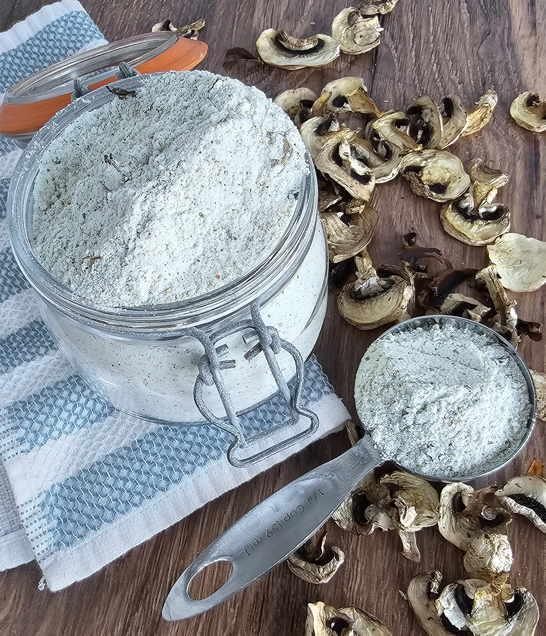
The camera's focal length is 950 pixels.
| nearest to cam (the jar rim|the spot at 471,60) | The jar rim |
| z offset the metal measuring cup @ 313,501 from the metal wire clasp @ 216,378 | 5.6 centimetres |
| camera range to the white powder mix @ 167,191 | 27.5 centimetres |
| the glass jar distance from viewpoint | 28.6 centimetres |
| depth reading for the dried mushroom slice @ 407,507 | 34.2 centimetres |
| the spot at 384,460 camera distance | 34.9 centimetres |
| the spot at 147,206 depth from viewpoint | 27.3 centimetres |
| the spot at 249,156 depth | 28.3 centimetres |
